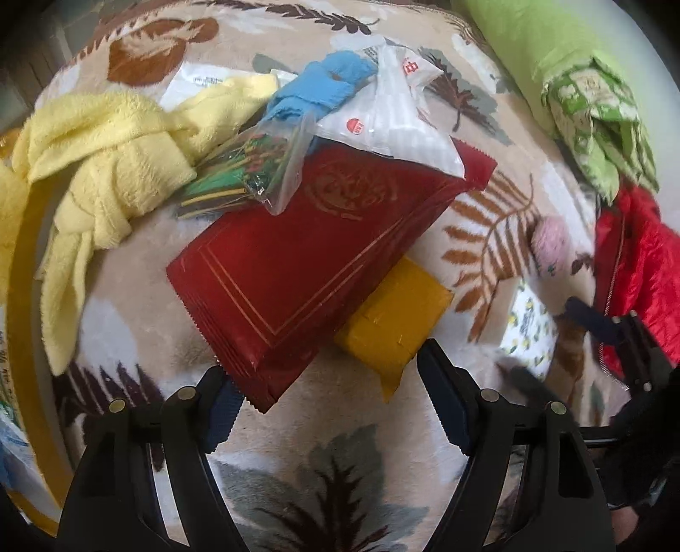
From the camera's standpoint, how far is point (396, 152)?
10.4 cm

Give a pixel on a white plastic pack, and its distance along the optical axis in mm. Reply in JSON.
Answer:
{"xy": [395, 114], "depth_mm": 102}

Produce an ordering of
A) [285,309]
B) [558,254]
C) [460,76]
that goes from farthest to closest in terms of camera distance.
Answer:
[460,76] > [558,254] > [285,309]

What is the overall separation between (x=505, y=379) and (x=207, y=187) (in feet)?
0.72

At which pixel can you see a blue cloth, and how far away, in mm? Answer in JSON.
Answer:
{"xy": [323, 88], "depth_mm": 102}

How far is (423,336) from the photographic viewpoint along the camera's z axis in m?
0.10

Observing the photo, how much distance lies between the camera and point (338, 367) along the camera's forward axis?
4.93 inches

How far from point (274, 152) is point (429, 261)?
10.2cm

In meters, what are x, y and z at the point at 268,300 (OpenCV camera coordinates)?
(-0.023, 0.007, 0.087)

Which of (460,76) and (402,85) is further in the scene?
(460,76)

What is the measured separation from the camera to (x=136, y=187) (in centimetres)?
8.0

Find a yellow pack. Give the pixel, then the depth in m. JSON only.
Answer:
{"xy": [395, 326], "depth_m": 0.104}

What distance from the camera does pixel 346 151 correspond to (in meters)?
0.11

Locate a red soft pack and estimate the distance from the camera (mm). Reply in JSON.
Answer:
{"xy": [310, 254], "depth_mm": 92}

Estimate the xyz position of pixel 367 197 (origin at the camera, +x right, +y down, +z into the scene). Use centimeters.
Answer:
(1.2, -3.2, 10.1)

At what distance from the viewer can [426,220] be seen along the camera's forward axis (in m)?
0.11

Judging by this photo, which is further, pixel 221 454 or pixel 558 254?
pixel 558 254

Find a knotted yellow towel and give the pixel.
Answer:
(107, 162)

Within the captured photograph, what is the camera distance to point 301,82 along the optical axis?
106 millimetres

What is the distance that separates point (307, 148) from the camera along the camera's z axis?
9.8 centimetres

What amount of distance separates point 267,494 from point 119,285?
0.13 m

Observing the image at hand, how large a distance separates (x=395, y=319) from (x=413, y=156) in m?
0.07
